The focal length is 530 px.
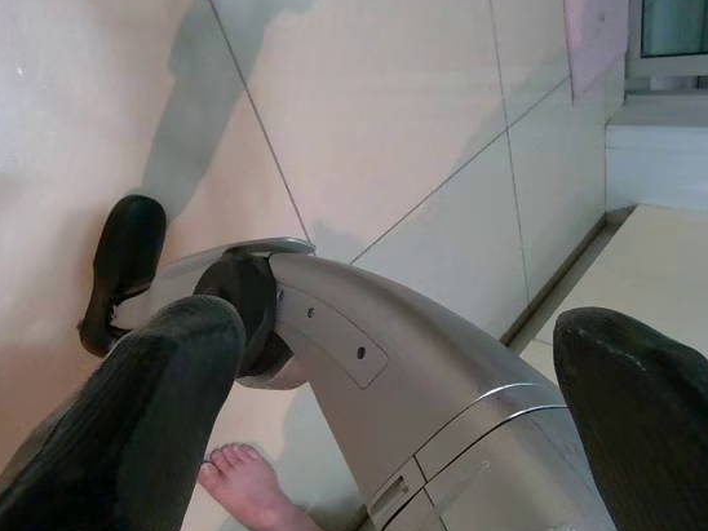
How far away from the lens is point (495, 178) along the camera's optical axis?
111.0cm

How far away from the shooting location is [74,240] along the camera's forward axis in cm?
57.2

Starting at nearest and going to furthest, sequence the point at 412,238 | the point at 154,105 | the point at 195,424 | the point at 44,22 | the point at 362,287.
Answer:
the point at 195,424 → the point at 362,287 → the point at 44,22 → the point at 154,105 → the point at 412,238

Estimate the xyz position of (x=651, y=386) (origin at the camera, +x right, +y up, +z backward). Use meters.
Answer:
(0.043, -0.017, -0.074)

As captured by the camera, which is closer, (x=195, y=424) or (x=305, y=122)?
(x=195, y=424)

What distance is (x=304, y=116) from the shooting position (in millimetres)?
740

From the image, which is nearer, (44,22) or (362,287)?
(362,287)

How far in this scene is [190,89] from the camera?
2.046 feet

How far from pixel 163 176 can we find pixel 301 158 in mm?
203

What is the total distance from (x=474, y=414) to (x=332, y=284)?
0.112 m

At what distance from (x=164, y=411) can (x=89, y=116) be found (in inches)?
22.76

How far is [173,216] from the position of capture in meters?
0.642

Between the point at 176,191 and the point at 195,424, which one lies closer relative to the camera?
the point at 195,424

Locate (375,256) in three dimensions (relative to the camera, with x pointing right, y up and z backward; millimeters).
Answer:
(36, 13, -898)

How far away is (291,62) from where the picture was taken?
706 mm

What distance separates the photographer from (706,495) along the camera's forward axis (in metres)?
0.065

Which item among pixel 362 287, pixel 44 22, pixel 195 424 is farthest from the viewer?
pixel 44 22

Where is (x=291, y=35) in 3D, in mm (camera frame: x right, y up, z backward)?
(-83, 303, -697)

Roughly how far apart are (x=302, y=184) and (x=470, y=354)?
0.593 meters

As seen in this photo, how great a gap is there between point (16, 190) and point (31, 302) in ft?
0.397

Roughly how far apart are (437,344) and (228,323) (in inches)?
4.94

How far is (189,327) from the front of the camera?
8.3cm

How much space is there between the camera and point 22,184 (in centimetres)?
52.8
